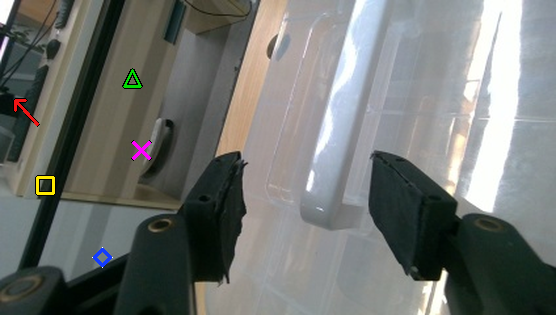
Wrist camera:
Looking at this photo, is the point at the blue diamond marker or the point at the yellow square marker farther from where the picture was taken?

the point at the blue diamond marker

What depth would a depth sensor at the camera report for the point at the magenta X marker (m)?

1.36 m

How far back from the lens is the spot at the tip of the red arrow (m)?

1.54 m

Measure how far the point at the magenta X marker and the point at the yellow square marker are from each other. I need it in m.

0.39 m

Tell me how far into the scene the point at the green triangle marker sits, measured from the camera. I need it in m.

1.30 m

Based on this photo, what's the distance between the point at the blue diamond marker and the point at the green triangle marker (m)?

0.82 m

